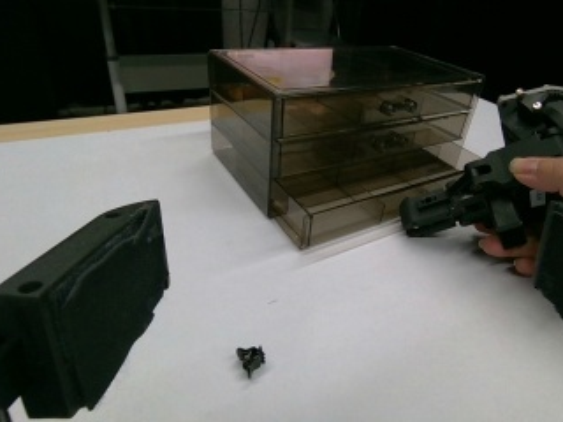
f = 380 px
If you push the translucent drawer handle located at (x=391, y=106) toward the centre of the photo, on which side of it are you, right or left?
Answer: right
After spinning the image a full circle, would the translucent drawer handle lie right or left of centre?
Answer: right
